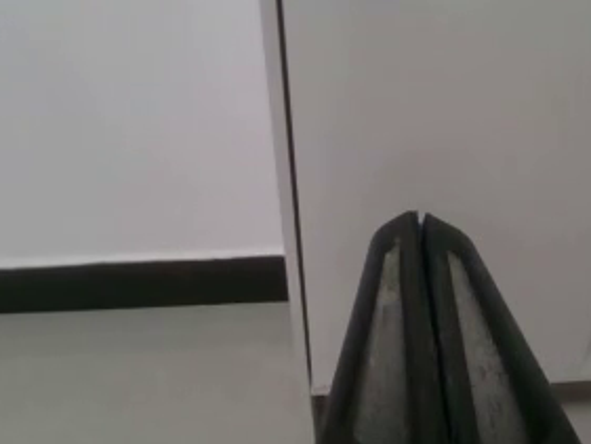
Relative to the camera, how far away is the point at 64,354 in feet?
3.29

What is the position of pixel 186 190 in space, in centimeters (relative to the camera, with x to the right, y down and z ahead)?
(-14.2, -4.0, 94.8)

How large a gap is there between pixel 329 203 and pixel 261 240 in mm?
444

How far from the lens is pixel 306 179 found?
54.7cm

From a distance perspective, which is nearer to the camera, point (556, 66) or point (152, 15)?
point (556, 66)

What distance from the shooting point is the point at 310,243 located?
585mm

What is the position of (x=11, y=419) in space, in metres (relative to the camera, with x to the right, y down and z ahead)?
(-0.369, 0.260, 0.929)

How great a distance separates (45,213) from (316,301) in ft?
1.65

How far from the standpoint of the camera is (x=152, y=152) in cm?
91.3

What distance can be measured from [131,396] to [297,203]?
506mm

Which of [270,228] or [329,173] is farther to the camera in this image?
[270,228]

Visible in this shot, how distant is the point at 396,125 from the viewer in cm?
51.9

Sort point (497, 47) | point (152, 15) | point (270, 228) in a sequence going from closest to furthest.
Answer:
point (497, 47)
point (152, 15)
point (270, 228)

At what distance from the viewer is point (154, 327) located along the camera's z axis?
3.371 feet

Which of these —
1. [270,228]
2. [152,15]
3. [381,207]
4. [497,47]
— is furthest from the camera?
[270,228]

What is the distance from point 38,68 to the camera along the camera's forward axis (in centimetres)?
85.2

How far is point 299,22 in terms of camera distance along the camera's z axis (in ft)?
1.55

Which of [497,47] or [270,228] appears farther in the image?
[270,228]

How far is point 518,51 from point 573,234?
7.33 inches

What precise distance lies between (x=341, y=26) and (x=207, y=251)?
580mm

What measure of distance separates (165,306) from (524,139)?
666 millimetres

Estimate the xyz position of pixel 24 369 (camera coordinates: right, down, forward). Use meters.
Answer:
(-0.374, 0.206, 0.991)

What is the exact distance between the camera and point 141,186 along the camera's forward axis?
3.097ft
